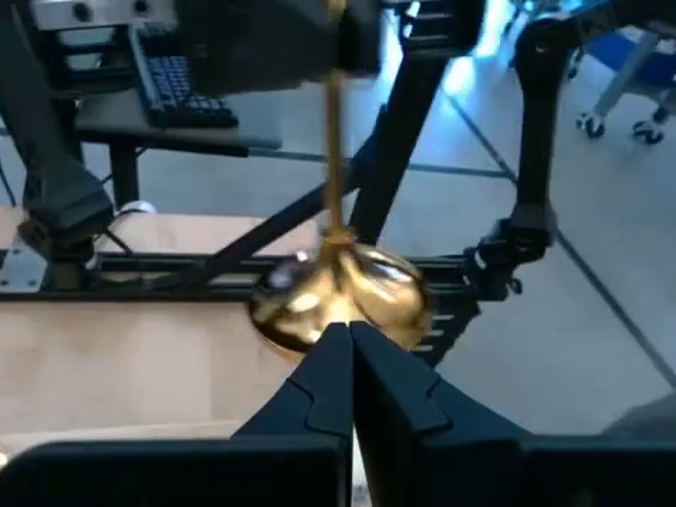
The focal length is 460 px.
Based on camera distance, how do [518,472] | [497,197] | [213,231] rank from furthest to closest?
[497,197] > [213,231] > [518,472]

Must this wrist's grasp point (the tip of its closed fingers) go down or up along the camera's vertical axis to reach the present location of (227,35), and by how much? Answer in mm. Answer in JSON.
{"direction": "up", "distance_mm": 96}

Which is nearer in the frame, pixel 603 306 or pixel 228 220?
pixel 228 220

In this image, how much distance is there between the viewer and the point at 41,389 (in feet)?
1.54

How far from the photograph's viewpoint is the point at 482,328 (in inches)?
76.76

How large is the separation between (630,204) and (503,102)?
1.45 m

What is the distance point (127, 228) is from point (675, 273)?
2927 millimetres

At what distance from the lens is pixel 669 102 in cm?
362.6

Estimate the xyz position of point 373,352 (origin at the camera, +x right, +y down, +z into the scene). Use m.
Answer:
(0.007, 0.019, 0.087)

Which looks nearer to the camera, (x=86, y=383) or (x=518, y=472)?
(x=518, y=472)

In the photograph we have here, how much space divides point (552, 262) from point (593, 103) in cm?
239.8

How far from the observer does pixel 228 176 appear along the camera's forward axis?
2.37 meters

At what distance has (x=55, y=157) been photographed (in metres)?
0.46

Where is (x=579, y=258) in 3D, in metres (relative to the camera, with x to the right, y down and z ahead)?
(1.280, 0.027, 2.530)

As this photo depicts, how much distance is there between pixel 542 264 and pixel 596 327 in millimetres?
403

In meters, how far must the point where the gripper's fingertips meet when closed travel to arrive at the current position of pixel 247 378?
0.47

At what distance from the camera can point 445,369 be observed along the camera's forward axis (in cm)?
174.2

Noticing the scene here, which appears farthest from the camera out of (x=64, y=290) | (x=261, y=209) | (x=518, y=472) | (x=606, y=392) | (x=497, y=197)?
(x=497, y=197)

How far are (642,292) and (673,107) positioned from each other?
1.98 metres

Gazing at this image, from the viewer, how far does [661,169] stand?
3678mm

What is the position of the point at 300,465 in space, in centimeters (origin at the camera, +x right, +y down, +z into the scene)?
(-0.3, 1.6, 3.5)

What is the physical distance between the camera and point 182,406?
0.50m

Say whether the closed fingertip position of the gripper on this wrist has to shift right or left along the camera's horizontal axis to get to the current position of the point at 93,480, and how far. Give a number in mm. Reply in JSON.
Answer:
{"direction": "left", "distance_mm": 20}

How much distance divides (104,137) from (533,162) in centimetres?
67.4

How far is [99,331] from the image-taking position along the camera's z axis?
54.0 cm

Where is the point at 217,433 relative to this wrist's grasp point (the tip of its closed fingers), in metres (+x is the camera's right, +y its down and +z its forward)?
(-0.135, 0.179, 0.383)

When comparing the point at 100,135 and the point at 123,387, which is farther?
the point at 100,135
